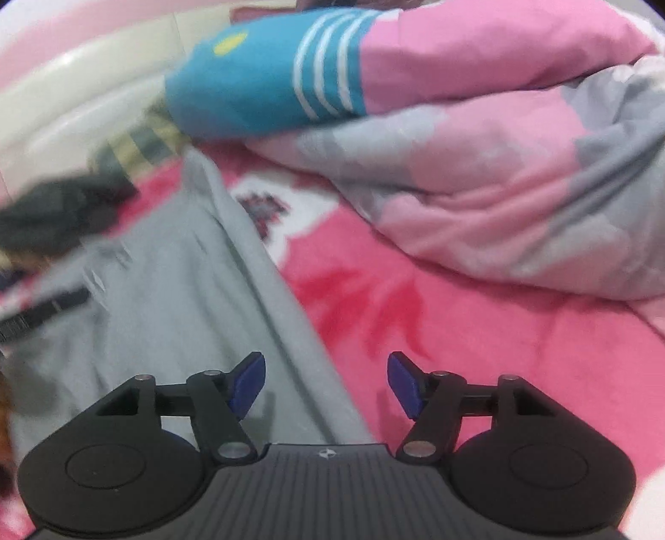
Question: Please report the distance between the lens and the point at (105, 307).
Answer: 26.7 centimeters

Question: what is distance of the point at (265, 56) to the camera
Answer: 29.8 centimeters

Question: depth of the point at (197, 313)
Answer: 25.5 centimeters

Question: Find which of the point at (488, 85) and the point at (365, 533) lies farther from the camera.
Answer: the point at (488, 85)

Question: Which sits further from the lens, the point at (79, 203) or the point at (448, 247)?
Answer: the point at (79, 203)

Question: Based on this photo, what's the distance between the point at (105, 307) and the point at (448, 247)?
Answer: 33.2 centimeters

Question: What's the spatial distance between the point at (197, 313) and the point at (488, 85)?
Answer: 33.4 centimeters

